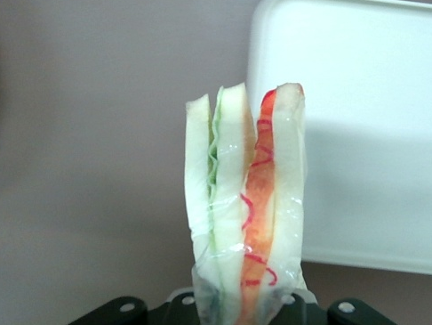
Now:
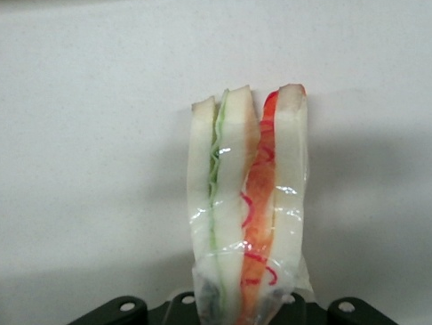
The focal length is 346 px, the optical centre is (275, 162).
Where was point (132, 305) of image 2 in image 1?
on the gripper
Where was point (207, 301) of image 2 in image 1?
on the gripper
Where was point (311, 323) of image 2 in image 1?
on the gripper
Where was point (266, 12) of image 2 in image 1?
out of view
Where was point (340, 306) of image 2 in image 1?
on the gripper
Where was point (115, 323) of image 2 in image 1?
on the gripper
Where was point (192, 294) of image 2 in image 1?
on the gripper
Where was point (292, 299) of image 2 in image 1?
on the gripper
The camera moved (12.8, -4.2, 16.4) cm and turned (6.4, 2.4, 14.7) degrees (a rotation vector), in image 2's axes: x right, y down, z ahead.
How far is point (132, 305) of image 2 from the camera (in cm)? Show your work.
Match in image 1: it moves with the camera, so can't triangulate
Depth by eye ≈ 11.5 cm
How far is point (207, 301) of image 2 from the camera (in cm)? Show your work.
Match in image 1: it moves with the camera, so can't triangulate
Depth by eye ≈ 10.8 cm
